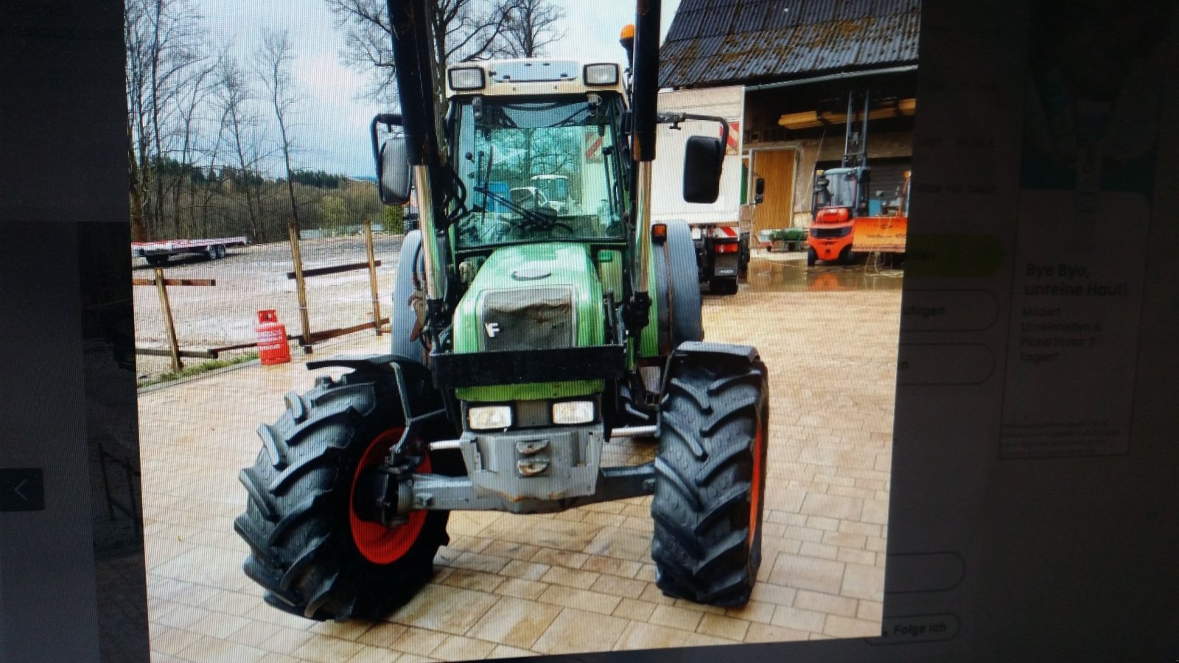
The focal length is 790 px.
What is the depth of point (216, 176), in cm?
347.4
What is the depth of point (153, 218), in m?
3.41
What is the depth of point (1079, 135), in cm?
349.3
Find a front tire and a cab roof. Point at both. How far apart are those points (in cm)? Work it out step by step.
Front tire: at (323, 512), depth ≈ 418.8 cm
Cab roof: at (530, 76), depth ≈ 489.9 cm
Offset across the image ≈ 274.5 cm
Depth offset = 489.9 - 418.8 = 71.1 cm
Straight-line distance = √(offset across the image² + depth offset²) = √(274.5² + 71.1²) = 283.6 cm
